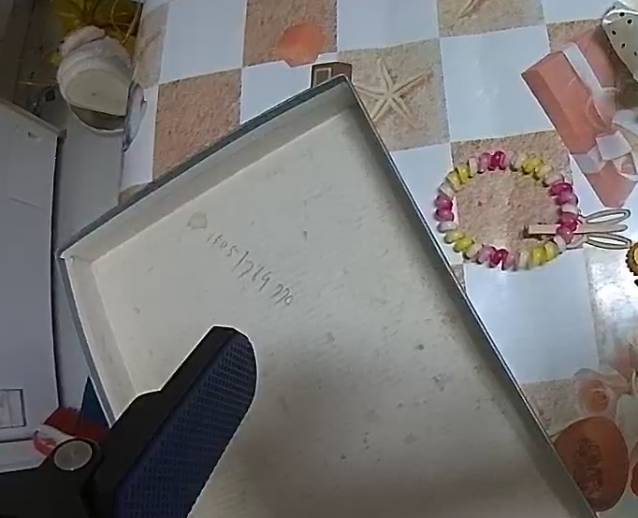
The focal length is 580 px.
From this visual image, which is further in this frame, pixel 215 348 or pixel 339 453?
pixel 339 453

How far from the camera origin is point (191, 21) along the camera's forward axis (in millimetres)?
329

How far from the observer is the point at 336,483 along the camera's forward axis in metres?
0.271

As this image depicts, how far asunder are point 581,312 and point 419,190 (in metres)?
0.095

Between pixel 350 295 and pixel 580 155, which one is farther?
pixel 350 295

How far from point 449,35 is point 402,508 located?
0.779 feet

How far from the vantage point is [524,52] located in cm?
25.8

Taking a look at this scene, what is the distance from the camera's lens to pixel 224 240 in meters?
0.302

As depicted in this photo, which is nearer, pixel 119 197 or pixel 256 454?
pixel 256 454

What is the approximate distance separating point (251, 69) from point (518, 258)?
6.98 inches

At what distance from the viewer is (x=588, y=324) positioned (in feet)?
0.780

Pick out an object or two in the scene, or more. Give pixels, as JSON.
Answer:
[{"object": "bead bracelet", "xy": [507, 208]}]

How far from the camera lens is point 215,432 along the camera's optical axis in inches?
4.14

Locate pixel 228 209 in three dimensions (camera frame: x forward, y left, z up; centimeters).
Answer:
(30.4, 4.8, 2.4)

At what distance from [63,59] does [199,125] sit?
0.713m

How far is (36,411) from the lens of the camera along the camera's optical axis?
3.312 ft

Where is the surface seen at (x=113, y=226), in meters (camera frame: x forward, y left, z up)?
(0.318, 0.120, 0.014)

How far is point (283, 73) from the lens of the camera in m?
0.303
